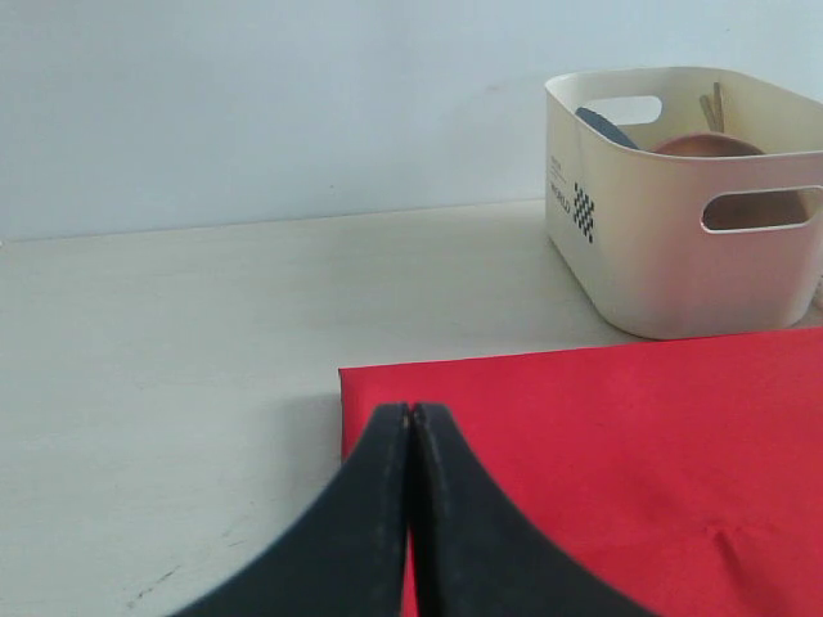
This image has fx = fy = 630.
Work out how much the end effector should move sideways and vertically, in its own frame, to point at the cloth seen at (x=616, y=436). Right: 11.8 cm, then down: 14.1 cm.
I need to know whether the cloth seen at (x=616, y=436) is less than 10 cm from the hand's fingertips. No.
